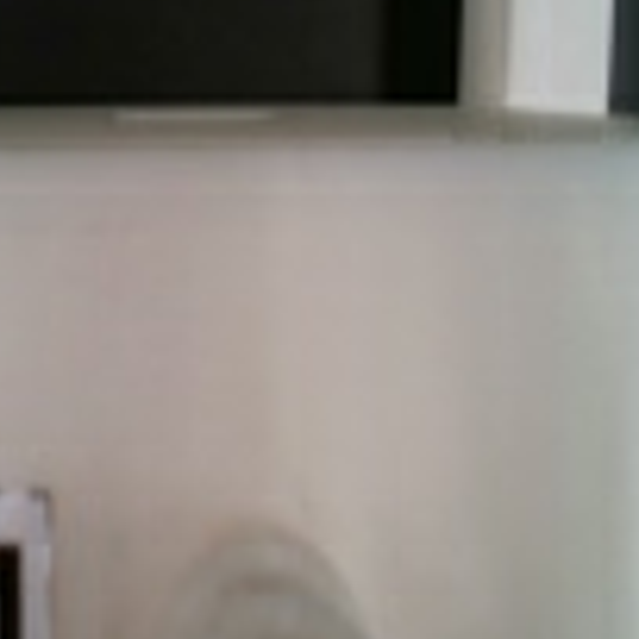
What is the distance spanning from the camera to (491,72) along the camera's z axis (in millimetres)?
206

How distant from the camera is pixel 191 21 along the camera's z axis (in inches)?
8.42

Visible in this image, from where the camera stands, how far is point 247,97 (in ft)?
0.713

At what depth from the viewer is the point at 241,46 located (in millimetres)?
216

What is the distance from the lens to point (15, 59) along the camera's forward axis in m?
0.208

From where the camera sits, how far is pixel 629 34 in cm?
23.0

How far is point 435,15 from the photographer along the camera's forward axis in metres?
0.223
